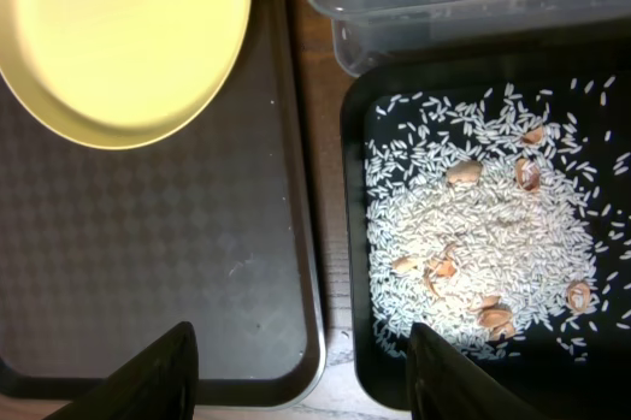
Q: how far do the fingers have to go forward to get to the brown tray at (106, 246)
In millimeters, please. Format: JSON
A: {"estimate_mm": 176}
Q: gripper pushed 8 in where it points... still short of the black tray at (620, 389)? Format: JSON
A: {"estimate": false}
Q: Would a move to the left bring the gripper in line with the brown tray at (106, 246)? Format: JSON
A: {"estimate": true}
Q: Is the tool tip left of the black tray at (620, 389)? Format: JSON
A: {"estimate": true}
